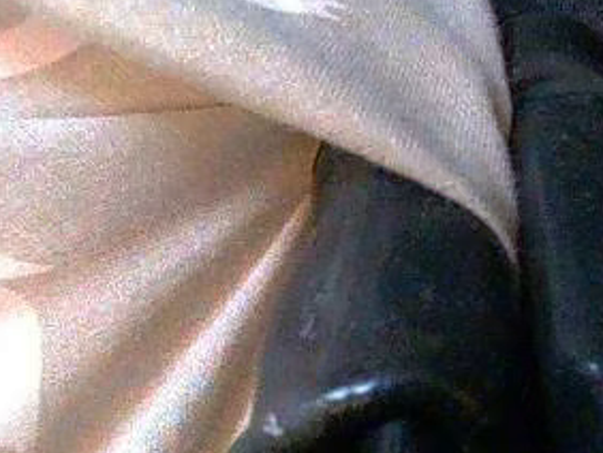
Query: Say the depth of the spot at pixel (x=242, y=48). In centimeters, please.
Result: 6.5
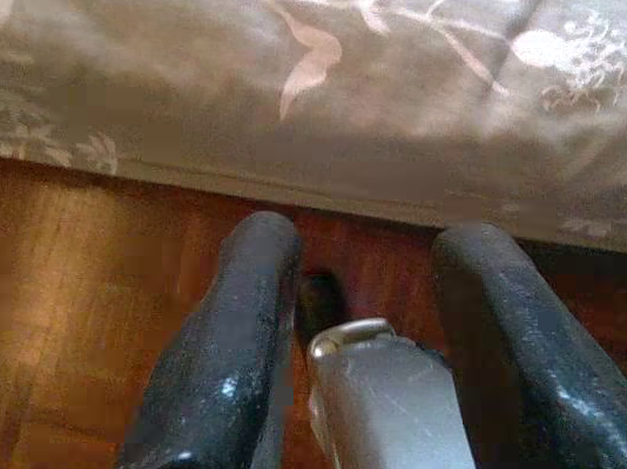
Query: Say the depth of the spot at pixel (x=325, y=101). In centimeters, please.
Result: 27.4
